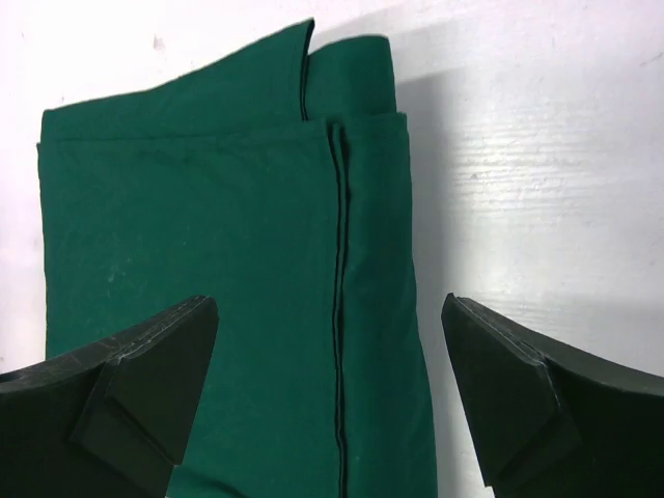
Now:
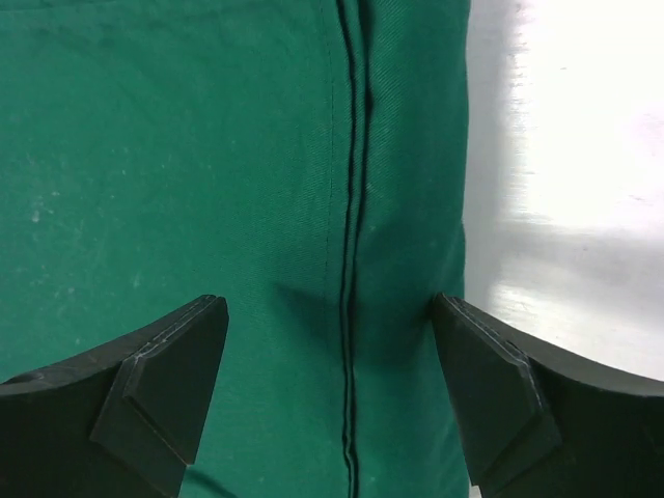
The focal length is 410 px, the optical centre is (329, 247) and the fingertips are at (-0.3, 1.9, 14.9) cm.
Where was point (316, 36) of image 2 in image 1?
[319, 159]
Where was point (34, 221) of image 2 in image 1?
[109, 281]
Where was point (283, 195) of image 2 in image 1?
[297, 253]
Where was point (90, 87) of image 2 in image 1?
[169, 187]
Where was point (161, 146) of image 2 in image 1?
[214, 225]
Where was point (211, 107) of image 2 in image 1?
[254, 200]
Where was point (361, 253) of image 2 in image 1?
[346, 284]
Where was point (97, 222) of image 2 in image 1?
[157, 281]
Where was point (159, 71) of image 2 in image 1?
[220, 177]
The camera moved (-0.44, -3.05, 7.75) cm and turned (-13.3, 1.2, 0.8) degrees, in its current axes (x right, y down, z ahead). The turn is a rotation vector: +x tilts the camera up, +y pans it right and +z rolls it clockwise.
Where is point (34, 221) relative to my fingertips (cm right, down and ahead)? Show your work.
Same point in image 1: (109, 281)
Lens distortion: small
Corrected for the turn = (109, 281) rotated by (13.3, -1.2, -0.8) degrees = (96, 188)
Disparity in x = 96 - 34 = 62 px
Pixels from centre = 96 - 329 = -233 px
Depth = (focal length · move right - pixels from centre · move ahead) / disparity = (410 · (-0.44) - (-233) · 7.75) / 62 = (-180.4 - (-1805.75)) / 62 = 1625.35 / 62 = 26.2 cm
Right of the camera ≈ -19.1 cm
Down from the camera ≈ -1.7 cm
Offset = (right, down, depth) - fingertips = (-19.1, -1.7, 26.2) - (-0.3, 1.9, 14.9) = (-18.8, -3.6, 11.3) cm
Between the fingers? no
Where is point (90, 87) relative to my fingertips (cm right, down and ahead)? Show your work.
Same point in image 1: (169, 187)
Lens distortion: small
Corrected for the turn = (169, 187) rotated by (13.3, -1.2, -0.8) degrees = (147, 86)
Disparity in x = 147 - 90 = 57 px
Pixels from centre = 147 - 329 = -182 px
Depth = (focal length · move right - pixels from centre · move ahead) / disparity = (410 · (-0.44) - (-182) · 7.75) / 57 = (-180.4 - (-1410.5)) / 57 = 1230.1 / 57 = 21.6 cm
Right of the camera ≈ -12.8 cm
Down from the camera ≈ -8.6 cm
Offset = (right, down, depth) - fingertips = (-12.8, -8.6, 21.6) - (-0.3, 1.9, 14.9) = (-12.5, -10.5, 6.7) cm
Between the fingers? no
